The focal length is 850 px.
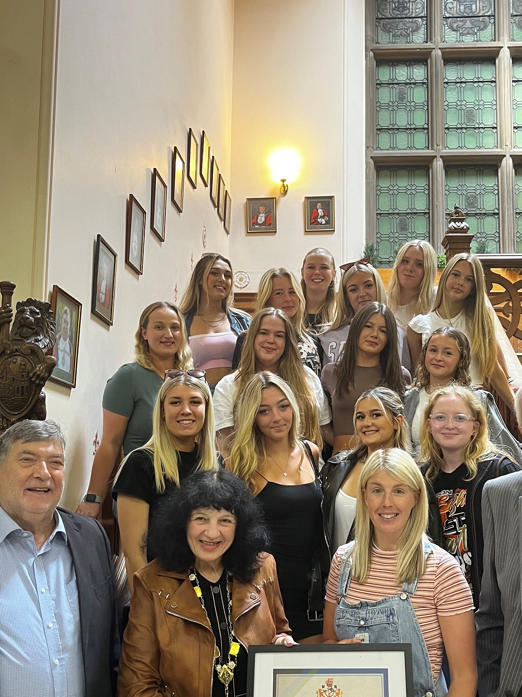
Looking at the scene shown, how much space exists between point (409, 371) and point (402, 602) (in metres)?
2.24

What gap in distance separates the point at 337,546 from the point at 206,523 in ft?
2.47

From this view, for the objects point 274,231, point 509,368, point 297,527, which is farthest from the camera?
point 274,231

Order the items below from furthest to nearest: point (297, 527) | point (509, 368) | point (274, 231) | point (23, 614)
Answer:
point (274, 231) > point (509, 368) > point (297, 527) > point (23, 614)

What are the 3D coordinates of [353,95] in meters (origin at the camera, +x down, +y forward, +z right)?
(-2.89, 9.71, 1.06)

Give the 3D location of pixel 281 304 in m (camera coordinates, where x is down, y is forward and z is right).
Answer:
(-0.23, 4.52, 0.11)

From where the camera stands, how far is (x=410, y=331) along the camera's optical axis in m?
4.59

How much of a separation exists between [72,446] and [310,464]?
1.30 metres

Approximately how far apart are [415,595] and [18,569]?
3.60ft

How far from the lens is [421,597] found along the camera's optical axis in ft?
7.57

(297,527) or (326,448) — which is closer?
(297,527)

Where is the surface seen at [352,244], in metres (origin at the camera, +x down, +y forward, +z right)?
(-1.16, 9.39, 1.02)

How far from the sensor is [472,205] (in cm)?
985

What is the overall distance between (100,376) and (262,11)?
6.75 metres

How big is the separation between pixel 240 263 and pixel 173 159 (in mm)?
2792

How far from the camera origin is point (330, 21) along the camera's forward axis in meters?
9.78

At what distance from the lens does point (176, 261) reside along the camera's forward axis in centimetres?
675

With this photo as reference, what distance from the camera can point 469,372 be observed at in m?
3.88

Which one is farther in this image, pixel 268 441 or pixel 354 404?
pixel 354 404

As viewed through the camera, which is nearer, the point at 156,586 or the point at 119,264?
the point at 156,586

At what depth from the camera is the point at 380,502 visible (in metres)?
2.38

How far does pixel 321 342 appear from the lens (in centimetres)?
459

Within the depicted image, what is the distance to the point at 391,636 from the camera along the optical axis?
90.5 inches
